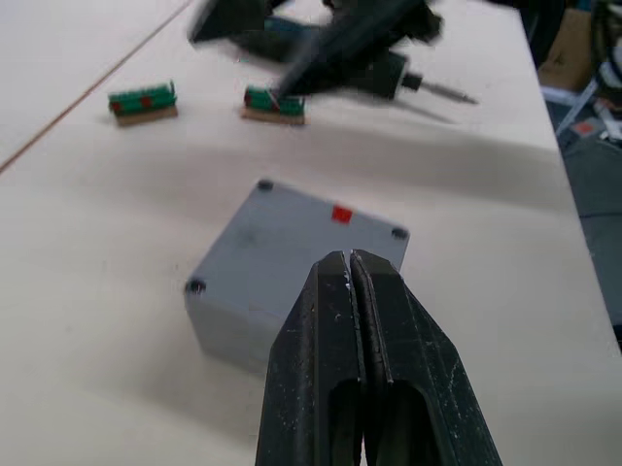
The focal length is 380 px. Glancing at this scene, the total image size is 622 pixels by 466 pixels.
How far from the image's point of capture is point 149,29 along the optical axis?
36.0cm

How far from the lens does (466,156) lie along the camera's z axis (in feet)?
0.995

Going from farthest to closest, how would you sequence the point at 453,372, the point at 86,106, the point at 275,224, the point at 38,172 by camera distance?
the point at 86,106
the point at 38,172
the point at 275,224
the point at 453,372

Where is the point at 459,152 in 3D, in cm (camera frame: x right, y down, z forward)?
(11.9, -6.4, 30.6)

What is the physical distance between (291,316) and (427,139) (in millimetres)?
274

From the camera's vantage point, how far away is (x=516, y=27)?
0.498 meters

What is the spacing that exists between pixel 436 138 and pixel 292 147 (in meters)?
0.123

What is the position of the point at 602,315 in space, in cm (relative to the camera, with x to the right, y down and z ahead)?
(17.3, 4.9, 22.3)

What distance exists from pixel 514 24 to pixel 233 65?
1.320 ft

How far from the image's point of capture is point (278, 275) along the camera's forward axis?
0.149m

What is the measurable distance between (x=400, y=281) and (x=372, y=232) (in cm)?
9.8

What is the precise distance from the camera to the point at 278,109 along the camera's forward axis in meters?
0.295

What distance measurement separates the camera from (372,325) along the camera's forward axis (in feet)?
0.215

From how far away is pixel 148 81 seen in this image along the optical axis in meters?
0.308

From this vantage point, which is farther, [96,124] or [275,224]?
[96,124]

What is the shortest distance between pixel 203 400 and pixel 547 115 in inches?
15.29

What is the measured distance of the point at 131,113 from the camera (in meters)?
0.271

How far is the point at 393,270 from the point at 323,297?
0.055 feet

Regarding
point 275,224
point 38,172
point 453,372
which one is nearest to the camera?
point 453,372

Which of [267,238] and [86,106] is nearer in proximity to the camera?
[267,238]

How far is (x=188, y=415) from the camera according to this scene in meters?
0.161

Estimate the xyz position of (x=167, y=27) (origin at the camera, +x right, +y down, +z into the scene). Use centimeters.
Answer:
(-13.9, -19.8, 36.5)

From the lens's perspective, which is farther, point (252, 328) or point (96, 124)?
point (96, 124)
